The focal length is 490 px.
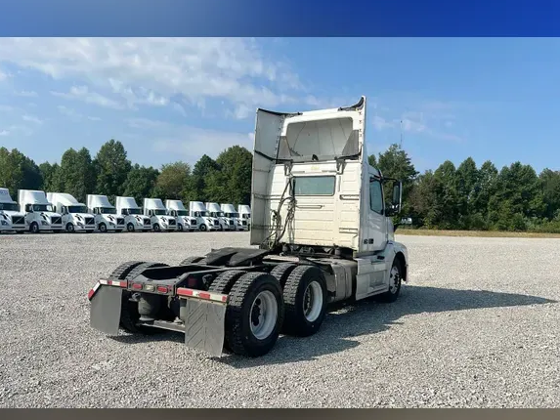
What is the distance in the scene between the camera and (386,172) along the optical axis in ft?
200

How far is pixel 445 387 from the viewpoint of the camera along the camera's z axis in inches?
196

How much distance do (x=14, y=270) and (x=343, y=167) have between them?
9.54 meters

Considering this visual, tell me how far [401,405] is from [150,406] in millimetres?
2344

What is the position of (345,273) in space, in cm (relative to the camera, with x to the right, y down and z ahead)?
(110, 106, 810)

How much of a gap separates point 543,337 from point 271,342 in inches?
168

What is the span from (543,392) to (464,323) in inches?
121

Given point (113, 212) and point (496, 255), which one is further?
point (113, 212)

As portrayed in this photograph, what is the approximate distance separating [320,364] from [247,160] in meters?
65.2

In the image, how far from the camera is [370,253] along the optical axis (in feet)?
30.3

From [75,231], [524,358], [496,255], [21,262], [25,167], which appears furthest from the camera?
[25,167]

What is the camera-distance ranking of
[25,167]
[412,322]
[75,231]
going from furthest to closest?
[25,167] → [75,231] → [412,322]

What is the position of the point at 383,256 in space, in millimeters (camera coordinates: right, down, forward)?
(2031, 911, 9459)

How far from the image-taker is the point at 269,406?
4.51 m

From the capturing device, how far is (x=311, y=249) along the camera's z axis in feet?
29.8

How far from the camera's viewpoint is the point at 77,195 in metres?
57.1

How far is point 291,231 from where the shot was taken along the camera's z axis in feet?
29.9

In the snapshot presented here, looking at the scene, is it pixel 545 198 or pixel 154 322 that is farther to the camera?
pixel 545 198

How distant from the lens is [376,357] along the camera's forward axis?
5.91 m

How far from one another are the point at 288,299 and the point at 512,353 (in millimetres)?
3057

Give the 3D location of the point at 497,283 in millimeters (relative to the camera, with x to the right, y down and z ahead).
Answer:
(5871, 1988, 12925)

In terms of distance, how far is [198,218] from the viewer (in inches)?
1797

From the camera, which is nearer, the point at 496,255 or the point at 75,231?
the point at 496,255
